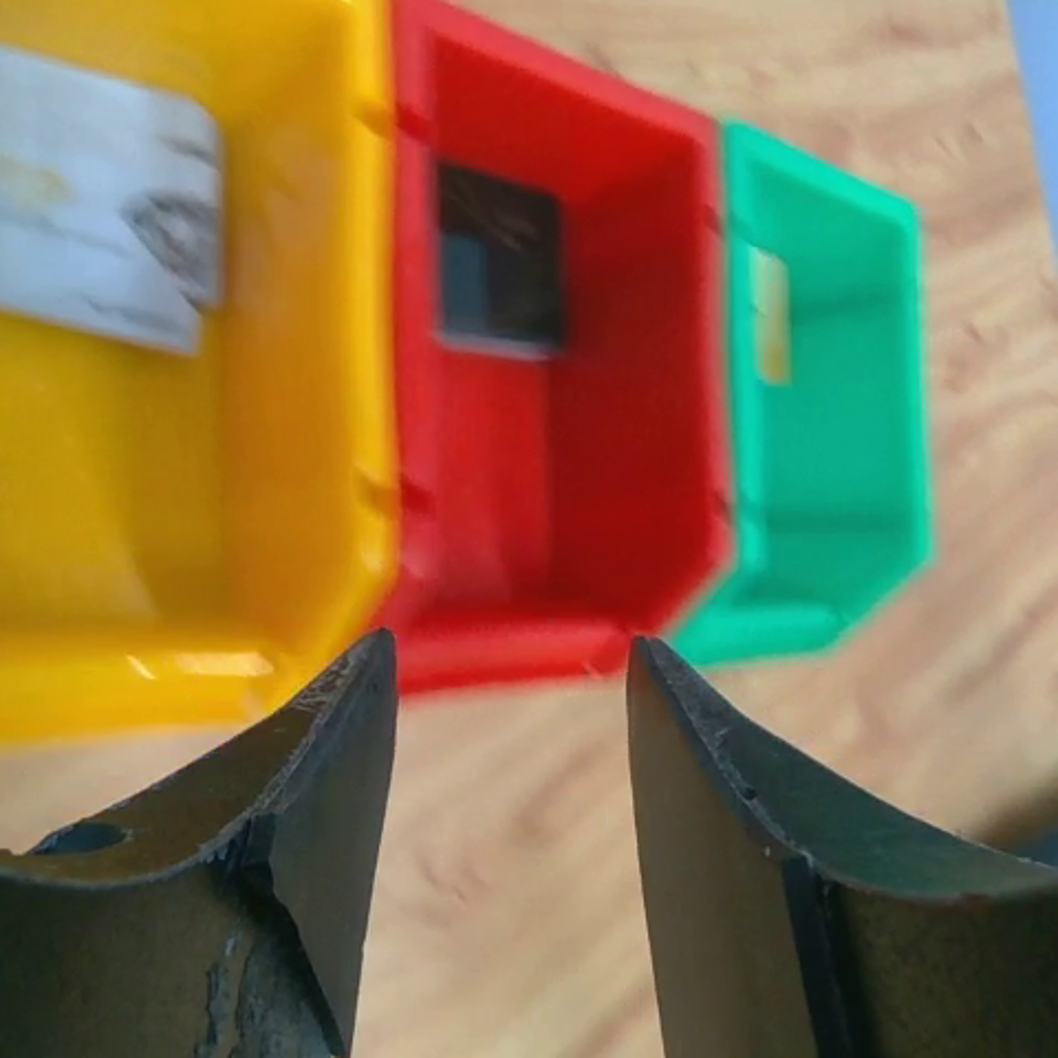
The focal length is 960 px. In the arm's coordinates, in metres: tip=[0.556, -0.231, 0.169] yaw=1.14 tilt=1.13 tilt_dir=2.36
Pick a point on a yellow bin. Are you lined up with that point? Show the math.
Yellow bin: at (58, 541)
Going straight down, the gripper lands at: (251, 648)
Gap right in the image: about -0.037 m
Gap up in the image: about 0.027 m
Image right, in the arm's axes = (cos(yaw), sin(yaw)) = (cos(1.14), sin(1.14)) = (0.418, 0.909)
Image up, in the arm's axes = (-sin(yaw), cos(yaw)) = (-0.909, 0.418)
Move = gap right * image right + gap up * image up = -0.037 * (0.418, 0.909) + 0.027 * (-0.909, 0.418) = (-0.040, -0.022) m
Goal = tip + move = (0.556, -0.231) + (-0.040, -0.022) = (0.516, -0.253) m
Distance to move = sqrt((-0.040)^2 + (-0.022)^2) = 0.046 m
Lined up (within 0.02 m)? 0.046 >= 0.02, so no
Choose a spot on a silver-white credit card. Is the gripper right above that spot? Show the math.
Silver-white credit card: at (18, 192)
Going straight down, the gripper lands at: (251, 648)
Gap right in the image: about -0.055 m
Gap up in the image: about 0.109 m
Image right, in the arm's axes = (cos(yaw), sin(yaw)) = (cos(1.14), sin(1.14)) = (0.418, 0.909)
Image up, in the arm's axes = (-sin(yaw), cos(yaw)) = (-0.909, 0.418)
Move = gap right * image right + gap up * image up = -0.055 * (0.418, 0.909) + 0.109 * (-0.909, 0.418) = (-0.122, -0.004) m
Goal = tip + move = (0.556, -0.231) + (-0.122, -0.004) = (0.434, -0.235) m
Distance to move = sqrt((-0.122)^2 + (-0.004)^2) = 0.122 m
Lined up (within 0.02 m)? 0.122 >= 0.02, so no
